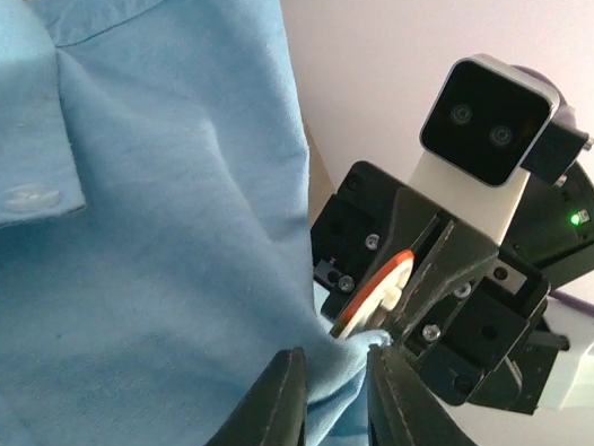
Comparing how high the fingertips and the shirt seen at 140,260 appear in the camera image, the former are lower.
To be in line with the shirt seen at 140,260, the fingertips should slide 6.2 centimeters left.
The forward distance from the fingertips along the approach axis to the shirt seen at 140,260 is 4.8 centimeters.
